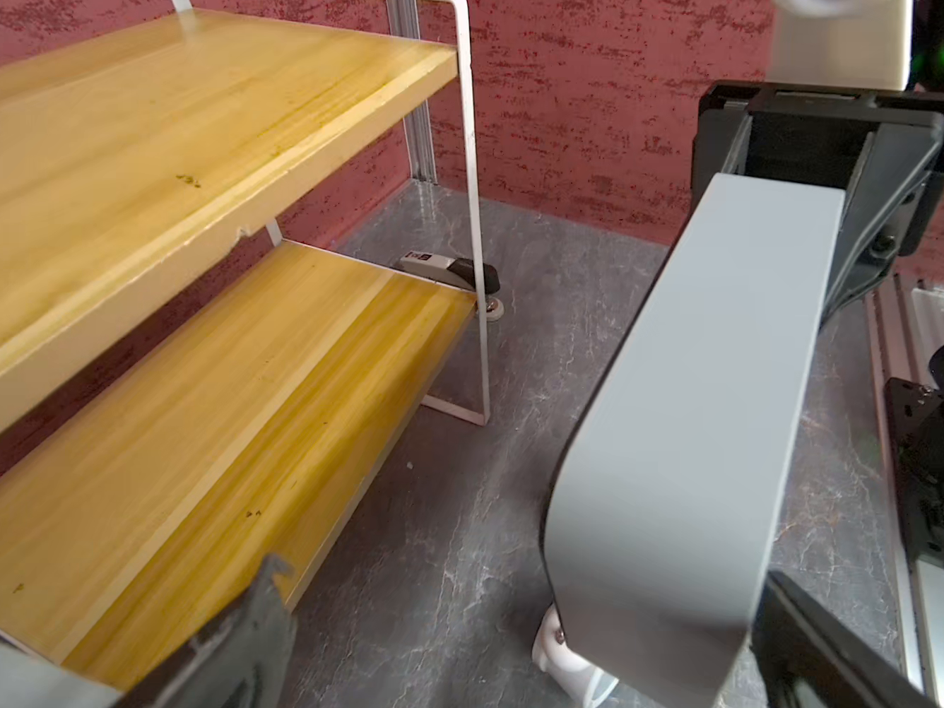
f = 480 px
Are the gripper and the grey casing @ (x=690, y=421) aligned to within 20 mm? nope
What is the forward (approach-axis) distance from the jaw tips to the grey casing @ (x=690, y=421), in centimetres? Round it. Something like 2 cm.
